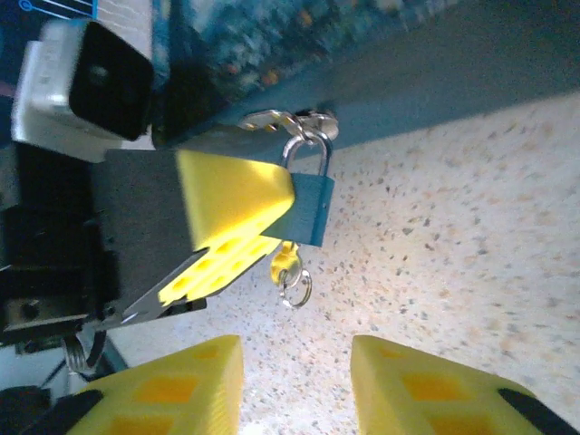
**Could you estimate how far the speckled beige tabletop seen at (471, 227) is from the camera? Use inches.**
5.3

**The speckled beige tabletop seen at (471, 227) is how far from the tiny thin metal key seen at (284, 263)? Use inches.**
2.9

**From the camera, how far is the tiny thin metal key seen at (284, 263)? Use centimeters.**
14.0

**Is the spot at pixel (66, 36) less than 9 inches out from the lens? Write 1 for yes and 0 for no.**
1

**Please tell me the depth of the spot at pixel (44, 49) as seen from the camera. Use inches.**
5.7

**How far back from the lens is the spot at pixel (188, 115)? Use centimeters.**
14.6

